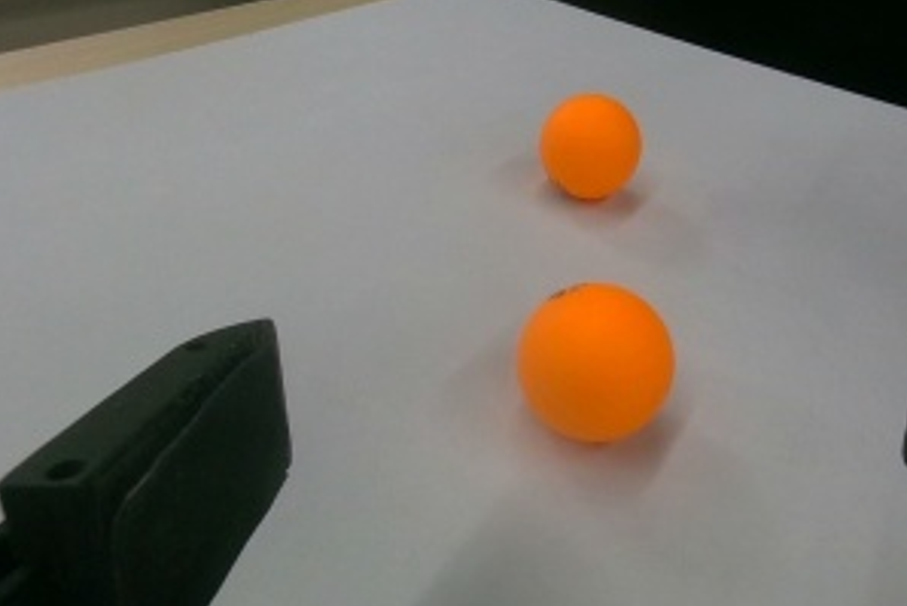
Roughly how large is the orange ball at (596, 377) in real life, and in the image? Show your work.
True span ≈ 3.9 cm
Opposite edges: (596, 284), (596, 443)
Span in the image = 443 - 284 = 159 px
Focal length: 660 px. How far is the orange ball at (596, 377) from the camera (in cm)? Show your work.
Distance = focal length × true span / span in the image = 660 × 3.9 / 159 = 16.2 cm
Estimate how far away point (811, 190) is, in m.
0.29
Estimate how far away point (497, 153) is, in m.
0.29
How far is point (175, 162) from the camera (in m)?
0.26
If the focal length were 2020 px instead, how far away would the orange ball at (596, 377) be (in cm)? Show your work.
Distance = focal length × true span / span in the image = 2020 × 3.9 / 159 = 49.5 cm
